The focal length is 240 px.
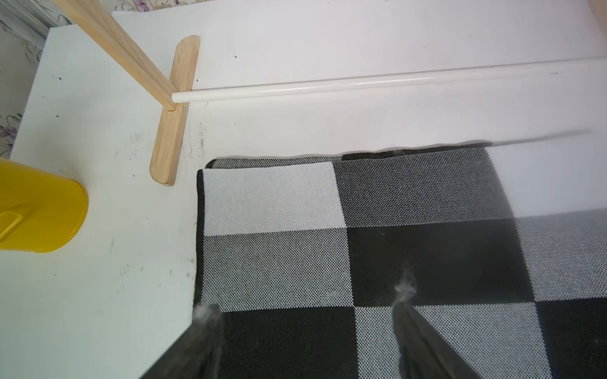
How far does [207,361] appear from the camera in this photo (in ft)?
0.28

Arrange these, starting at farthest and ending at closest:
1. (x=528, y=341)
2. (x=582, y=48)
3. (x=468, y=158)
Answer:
(x=582, y=48)
(x=468, y=158)
(x=528, y=341)

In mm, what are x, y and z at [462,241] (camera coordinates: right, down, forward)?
(162, 49, 239)

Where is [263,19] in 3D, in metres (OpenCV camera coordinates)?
(-0.064, -0.254, 0.369)

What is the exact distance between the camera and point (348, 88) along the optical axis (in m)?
0.31

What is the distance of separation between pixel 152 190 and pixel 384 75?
0.33 meters

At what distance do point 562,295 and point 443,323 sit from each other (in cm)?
11.2

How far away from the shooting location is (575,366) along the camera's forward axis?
0.20 meters

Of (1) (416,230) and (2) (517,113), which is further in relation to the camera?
(2) (517,113)

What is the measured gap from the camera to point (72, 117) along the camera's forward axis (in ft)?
1.19

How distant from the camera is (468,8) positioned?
0.32 metres

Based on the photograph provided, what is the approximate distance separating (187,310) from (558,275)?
376 mm

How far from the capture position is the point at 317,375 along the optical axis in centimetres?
22.8

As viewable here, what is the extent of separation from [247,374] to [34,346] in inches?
9.95

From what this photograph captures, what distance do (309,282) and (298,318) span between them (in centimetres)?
3.3

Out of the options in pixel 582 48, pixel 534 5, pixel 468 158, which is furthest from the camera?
pixel 534 5

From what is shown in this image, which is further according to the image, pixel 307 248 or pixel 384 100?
pixel 384 100

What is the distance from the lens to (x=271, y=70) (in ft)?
1.12

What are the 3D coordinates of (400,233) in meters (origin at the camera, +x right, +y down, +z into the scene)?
(0.102, 0.043, 0.249)

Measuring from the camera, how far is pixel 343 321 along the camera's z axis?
0.23 metres

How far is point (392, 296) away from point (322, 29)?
35.0 centimetres

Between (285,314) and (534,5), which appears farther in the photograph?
(534,5)

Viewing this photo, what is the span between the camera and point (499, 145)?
26.1cm
